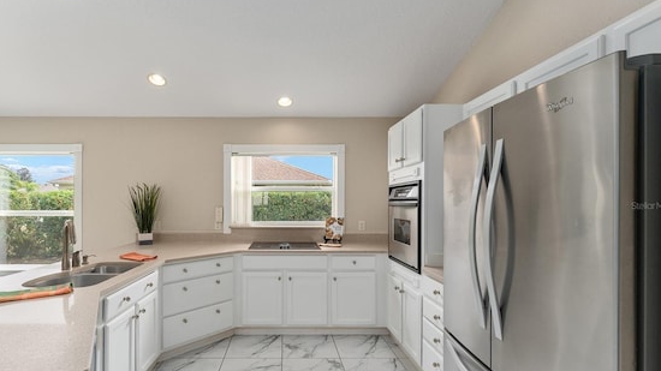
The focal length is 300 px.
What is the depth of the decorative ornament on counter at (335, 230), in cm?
325.4
